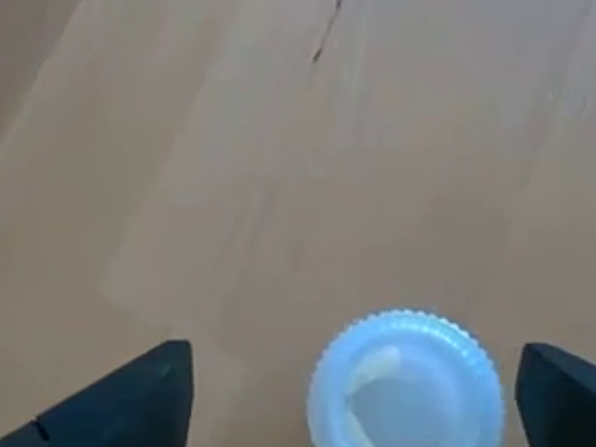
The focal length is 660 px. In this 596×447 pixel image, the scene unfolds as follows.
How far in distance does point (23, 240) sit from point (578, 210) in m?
0.15

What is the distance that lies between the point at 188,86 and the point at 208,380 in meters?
0.08

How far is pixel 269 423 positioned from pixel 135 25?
0.400 ft

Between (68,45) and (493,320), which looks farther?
(68,45)

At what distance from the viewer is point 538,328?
163 millimetres

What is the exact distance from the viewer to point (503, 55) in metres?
0.19

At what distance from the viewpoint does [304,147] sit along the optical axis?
0.18 m

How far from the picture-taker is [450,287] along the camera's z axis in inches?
6.61

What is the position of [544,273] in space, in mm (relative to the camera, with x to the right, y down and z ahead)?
(63, 13, 167)

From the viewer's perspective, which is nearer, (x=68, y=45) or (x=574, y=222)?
(x=574, y=222)

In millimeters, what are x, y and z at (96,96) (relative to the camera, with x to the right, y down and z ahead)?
(-58, -37, 193)

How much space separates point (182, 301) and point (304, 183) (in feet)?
0.15

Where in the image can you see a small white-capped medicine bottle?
(407,411)

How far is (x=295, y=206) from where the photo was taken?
0.18 meters

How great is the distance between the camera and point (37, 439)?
73mm

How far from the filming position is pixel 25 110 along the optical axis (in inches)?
7.61

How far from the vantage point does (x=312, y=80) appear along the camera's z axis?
0.619 feet
